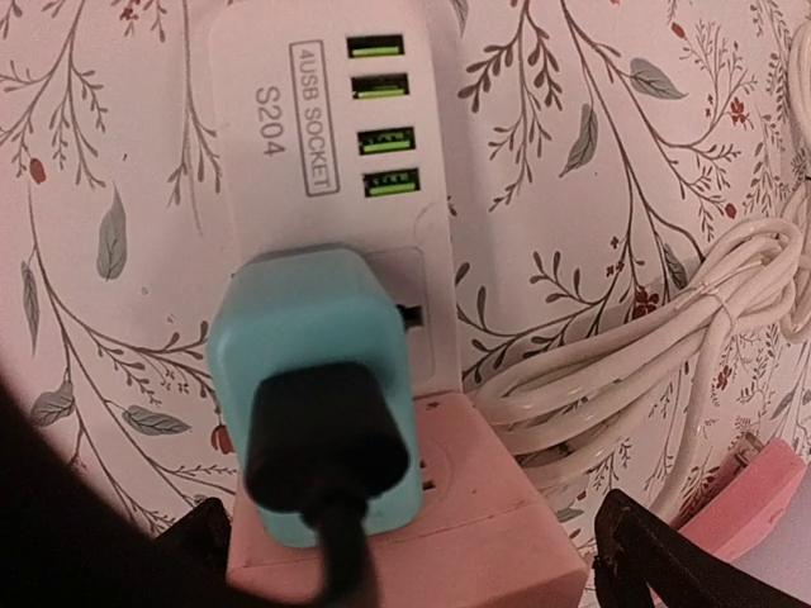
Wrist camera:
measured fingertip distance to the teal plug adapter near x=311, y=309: 60 millimeters.
